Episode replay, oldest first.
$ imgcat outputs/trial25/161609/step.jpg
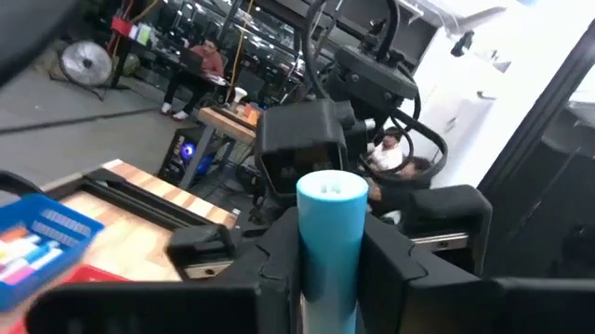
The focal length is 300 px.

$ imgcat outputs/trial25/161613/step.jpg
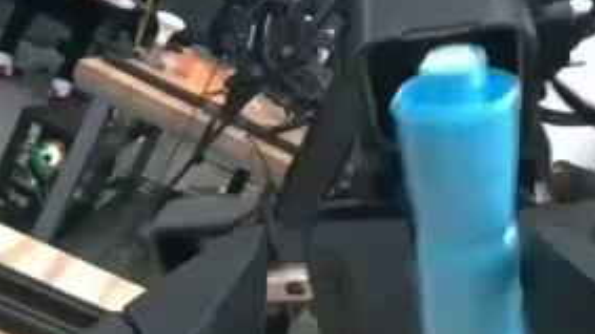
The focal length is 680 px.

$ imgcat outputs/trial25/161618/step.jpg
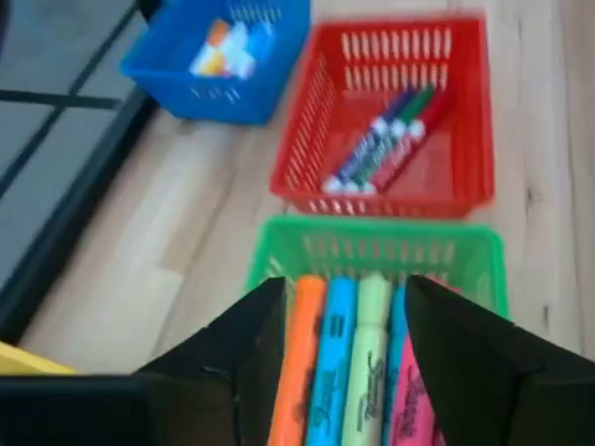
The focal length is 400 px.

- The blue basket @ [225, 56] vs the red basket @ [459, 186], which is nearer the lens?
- The red basket, it seems.
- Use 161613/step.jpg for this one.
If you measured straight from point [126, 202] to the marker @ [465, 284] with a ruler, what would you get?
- ~280 cm
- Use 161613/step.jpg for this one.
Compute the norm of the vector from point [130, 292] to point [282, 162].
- Straight line: 107 cm.
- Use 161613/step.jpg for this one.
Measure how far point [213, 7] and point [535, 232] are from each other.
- My estimate is 436 cm.
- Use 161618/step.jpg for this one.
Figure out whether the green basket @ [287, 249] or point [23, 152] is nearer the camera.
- I'd say the green basket @ [287, 249].
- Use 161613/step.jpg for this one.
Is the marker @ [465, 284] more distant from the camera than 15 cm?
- No.
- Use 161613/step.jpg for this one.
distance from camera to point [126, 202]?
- It's roughly 281 cm from the lens.
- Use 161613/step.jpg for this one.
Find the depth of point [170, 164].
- That's 313 cm.
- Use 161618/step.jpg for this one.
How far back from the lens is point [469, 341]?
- Somewhere near 7 cm.
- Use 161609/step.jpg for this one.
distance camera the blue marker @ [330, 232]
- The camera is 8 cm from the blue marker @ [330, 232].
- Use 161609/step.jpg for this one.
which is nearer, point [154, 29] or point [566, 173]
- The closer one is point [566, 173].
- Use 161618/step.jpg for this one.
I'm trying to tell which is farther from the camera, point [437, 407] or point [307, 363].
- Point [307, 363].
